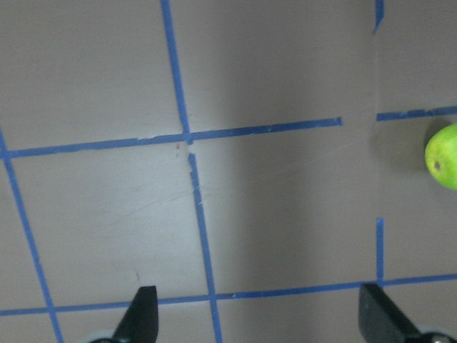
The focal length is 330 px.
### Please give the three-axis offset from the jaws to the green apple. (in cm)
Right by 22.6 cm / up by 6.2 cm / forward by 22.6 cm

